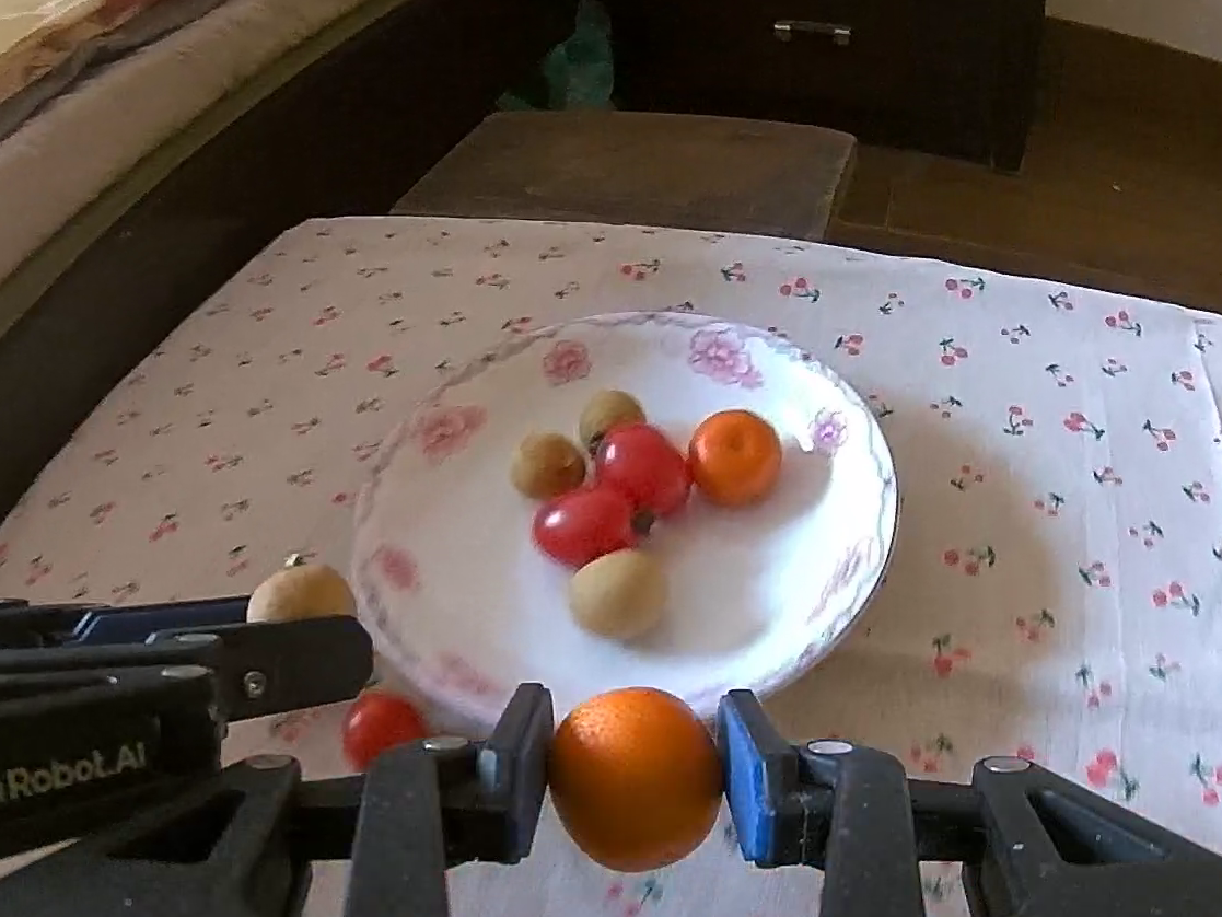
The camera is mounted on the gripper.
If the image were wrongly displayed as its mirror image, which way would one look from the cherry tomato located at <638, 461> to find the red tomato located at <383, 717>, right or left?

Right

Which edge of the image, left or right, should be trimmed inward to remove the red tomato located at <383, 717> while keeping the cherry tomato located at <638, 461>?

Left

